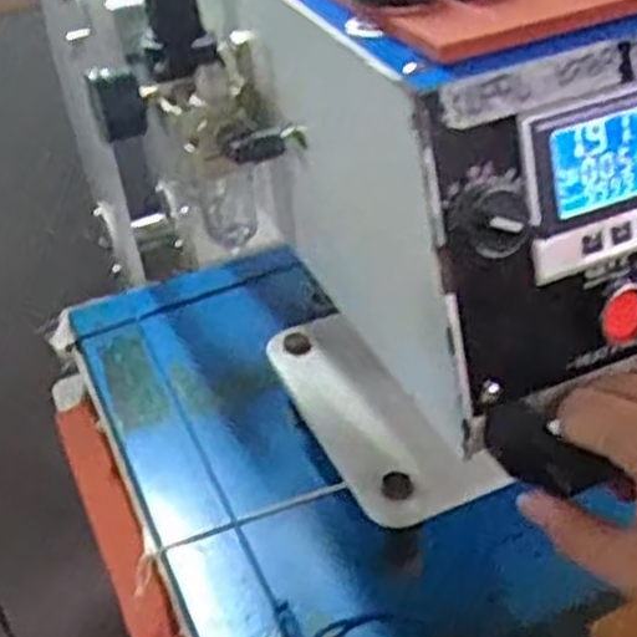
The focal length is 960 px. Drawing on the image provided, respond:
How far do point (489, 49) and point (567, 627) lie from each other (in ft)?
1.068

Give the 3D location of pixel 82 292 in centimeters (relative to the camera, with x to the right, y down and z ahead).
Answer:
(-27.4, -3.0, 113.0)

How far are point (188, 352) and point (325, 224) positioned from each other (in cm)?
30.7

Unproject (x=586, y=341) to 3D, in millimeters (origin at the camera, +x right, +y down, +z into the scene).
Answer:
(118, 10, 416)

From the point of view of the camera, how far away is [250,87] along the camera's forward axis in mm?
542

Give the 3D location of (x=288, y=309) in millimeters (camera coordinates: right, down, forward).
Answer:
(-24, -8, 762)

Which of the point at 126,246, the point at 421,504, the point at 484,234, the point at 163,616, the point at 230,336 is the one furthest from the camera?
the point at 126,246

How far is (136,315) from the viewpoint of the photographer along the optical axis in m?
0.824

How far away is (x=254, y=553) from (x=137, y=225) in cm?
45.3

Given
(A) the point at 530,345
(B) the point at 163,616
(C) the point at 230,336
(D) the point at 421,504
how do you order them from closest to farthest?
(A) the point at 530,345
(D) the point at 421,504
(B) the point at 163,616
(C) the point at 230,336

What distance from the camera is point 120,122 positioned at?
0.551 m

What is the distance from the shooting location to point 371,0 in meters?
0.405

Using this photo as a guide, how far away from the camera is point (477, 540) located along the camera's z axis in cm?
57.4

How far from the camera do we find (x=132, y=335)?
79.8 cm

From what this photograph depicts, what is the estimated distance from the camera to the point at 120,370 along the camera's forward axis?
0.764 metres

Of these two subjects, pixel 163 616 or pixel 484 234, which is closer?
pixel 484 234

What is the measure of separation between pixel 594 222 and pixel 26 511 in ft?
3.121

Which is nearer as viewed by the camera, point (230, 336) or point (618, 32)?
point (618, 32)

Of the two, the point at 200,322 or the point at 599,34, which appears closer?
the point at 599,34

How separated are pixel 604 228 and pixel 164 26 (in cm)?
28.0

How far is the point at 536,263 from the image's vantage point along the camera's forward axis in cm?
39.2

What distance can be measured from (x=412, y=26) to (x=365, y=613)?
0.336 m

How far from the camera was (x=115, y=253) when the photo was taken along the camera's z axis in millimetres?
926
